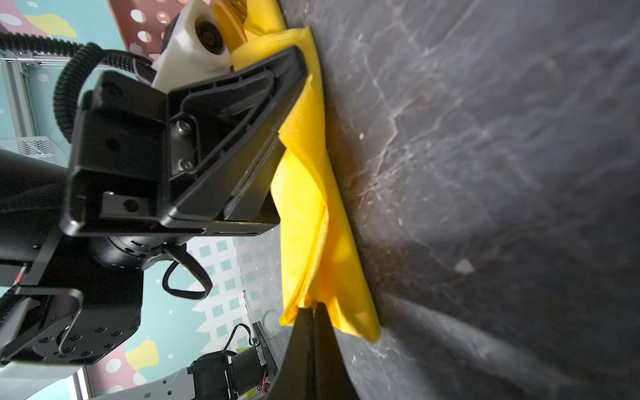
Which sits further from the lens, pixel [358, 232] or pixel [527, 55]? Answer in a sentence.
Of pixel [527, 55] and pixel [358, 232], the more remote from the camera is pixel [358, 232].

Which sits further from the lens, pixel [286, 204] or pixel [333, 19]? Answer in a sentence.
Of pixel [333, 19] and pixel [286, 204], the more remote from the camera is pixel [286, 204].

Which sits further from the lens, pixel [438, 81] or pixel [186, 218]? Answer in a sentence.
Of pixel [186, 218] and pixel [438, 81], the more remote from the camera is pixel [186, 218].

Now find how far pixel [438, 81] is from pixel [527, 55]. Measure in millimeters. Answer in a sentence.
The actual distance between pixel [527, 55] and pixel [438, 81] is close to 16 millimeters.

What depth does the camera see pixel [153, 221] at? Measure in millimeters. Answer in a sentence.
In camera coordinates, pixel [153, 221] has a depth of 108 millimeters.

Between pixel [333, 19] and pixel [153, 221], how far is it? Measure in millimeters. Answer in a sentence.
The straight-line distance between pixel [153, 221] and pixel [333, 19] is 114 millimeters.

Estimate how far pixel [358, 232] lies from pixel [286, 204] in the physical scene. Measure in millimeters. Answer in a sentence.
Pixel [286, 204] and pixel [358, 232] are 35 millimeters apart.

